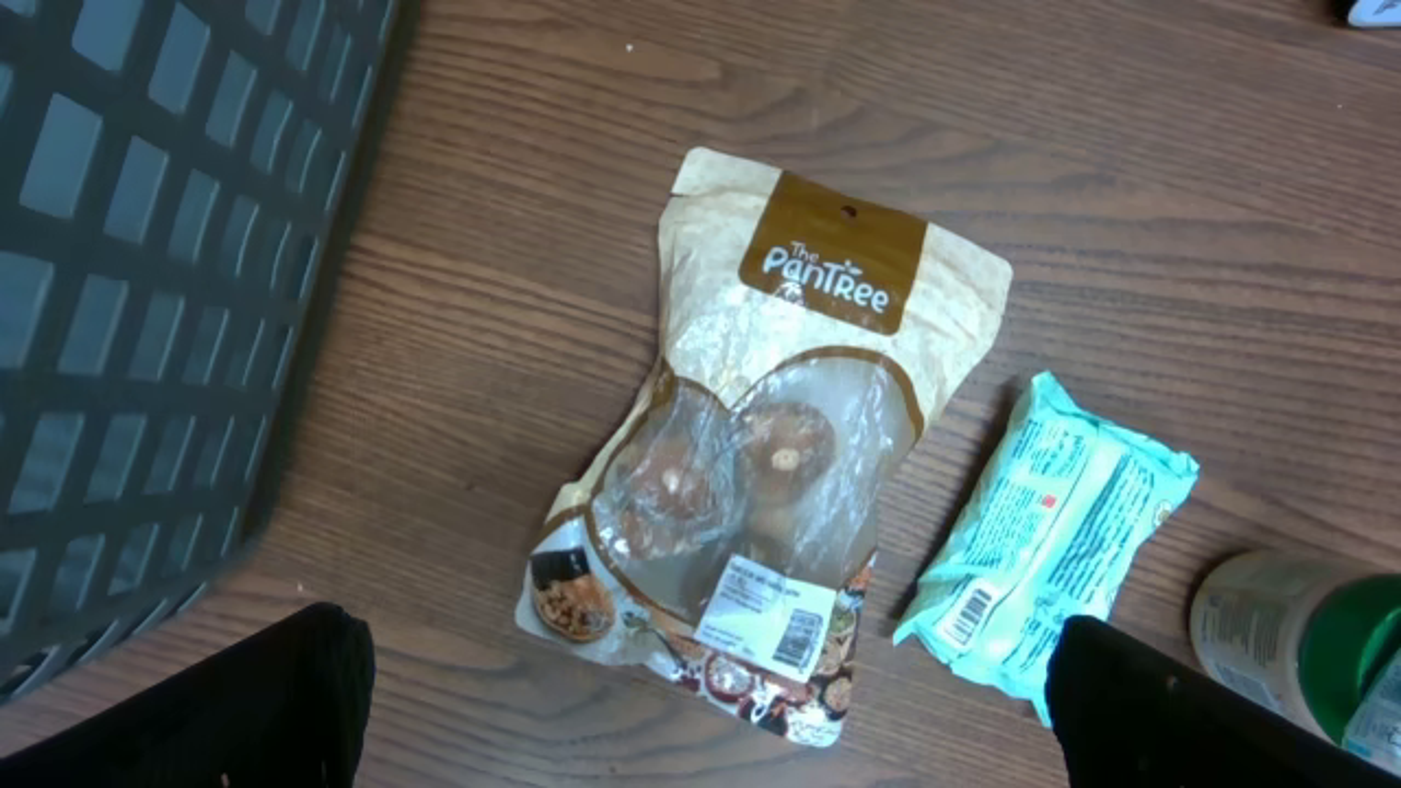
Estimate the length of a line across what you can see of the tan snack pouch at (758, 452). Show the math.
Physical size ≈ 21.9 cm
Edge pixels: (670, 680), (858, 199)
Size in pixels = √((858 − 670)² + (680 − 199)²) = 516 px
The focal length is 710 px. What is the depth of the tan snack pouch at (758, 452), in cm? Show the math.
Depth = focal length × physical size ÷ size in pixels = 710 × 21.9 ÷ 516 = 30.1 cm
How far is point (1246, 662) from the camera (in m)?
0.272
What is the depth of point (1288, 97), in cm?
32.3
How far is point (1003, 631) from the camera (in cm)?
29.0
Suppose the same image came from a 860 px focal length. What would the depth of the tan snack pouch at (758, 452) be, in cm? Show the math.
Depth = focal length × physical size ÷ size in pixels = 860 × 21.9 ÷ 516 = 36.5 cm
